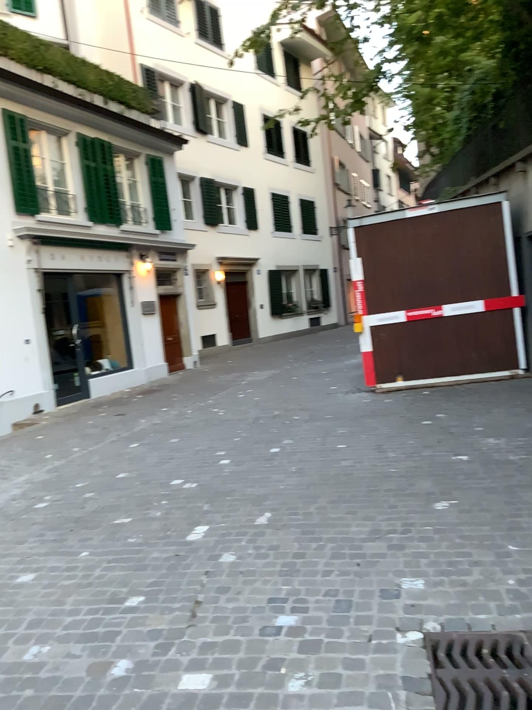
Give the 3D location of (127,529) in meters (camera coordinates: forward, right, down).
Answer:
(3.97, -0.92, 1.23)

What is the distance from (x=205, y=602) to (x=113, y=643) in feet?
1.49

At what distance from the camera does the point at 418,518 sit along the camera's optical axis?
353 centimetres

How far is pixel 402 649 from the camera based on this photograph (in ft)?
7.54

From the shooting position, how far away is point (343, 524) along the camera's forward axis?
11.8 feet

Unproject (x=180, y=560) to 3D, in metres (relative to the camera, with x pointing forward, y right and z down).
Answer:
(3.35, -0.48, 1.21)

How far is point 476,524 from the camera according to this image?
10.9 ft

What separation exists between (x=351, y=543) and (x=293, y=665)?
1.10 m

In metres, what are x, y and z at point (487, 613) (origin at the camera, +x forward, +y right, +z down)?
(2.50, 0.94, 1.12)

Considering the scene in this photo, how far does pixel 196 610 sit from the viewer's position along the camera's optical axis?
277 centimetres

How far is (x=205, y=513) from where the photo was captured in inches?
162

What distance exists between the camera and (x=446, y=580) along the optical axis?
9.12 feet

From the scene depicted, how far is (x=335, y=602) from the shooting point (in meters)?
2.69

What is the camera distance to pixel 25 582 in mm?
3307
